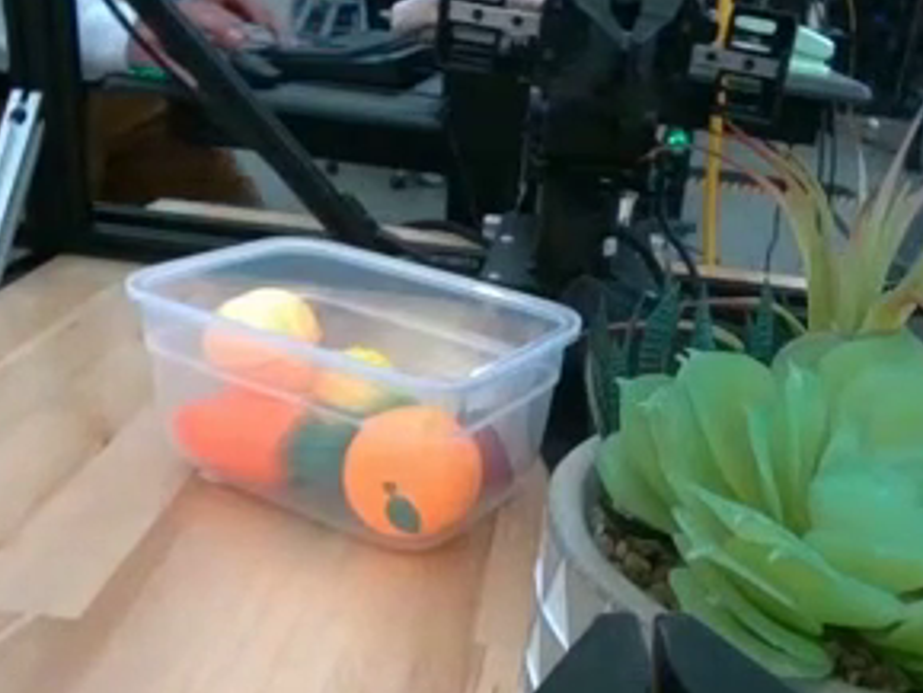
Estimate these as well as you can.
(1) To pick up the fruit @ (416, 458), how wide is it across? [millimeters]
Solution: 54 mm
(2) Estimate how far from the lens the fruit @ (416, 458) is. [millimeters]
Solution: 402 mm
